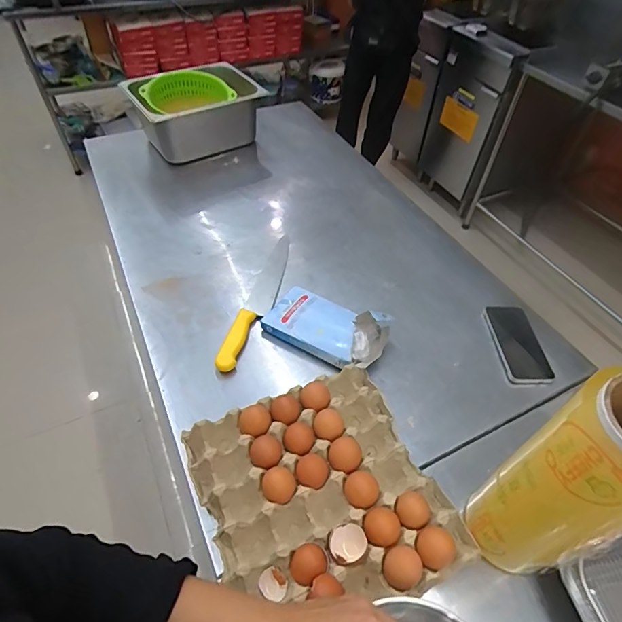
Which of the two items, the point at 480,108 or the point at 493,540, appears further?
the point at 480,108

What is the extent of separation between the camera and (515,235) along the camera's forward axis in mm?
2359

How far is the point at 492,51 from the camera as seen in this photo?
2.045 metres

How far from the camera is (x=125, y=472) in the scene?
1434 millimetres

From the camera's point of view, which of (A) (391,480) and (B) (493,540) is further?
(A) (391,480)

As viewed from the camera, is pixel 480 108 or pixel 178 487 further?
pixel 480 108

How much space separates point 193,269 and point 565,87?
199.2cm

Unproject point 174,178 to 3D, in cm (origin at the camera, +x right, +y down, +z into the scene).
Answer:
(-35.5, -34.5, 107.6)

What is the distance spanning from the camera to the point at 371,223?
3.329 feet

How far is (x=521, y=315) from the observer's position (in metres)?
0.801

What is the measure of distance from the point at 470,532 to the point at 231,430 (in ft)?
1.137

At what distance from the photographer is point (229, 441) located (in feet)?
2.006

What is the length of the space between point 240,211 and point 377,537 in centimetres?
76.6

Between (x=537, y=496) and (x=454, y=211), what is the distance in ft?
7.168

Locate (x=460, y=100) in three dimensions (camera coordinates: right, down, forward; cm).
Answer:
(75.6, -106.9, 210.2)

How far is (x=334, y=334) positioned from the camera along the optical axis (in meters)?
0.711

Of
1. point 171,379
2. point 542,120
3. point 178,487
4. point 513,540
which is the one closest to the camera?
point 513,540

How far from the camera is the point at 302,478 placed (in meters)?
0.558

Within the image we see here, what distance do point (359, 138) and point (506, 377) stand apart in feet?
6.619

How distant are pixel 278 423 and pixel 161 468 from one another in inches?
40.67

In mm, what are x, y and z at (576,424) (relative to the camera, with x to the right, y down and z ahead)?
(226, 97, 354)

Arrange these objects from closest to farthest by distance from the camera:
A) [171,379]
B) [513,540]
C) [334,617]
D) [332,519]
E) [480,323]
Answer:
[334,617] → [513,540] → [332,519] → [171,379] → [480,323]

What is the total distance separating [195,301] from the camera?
790 mm
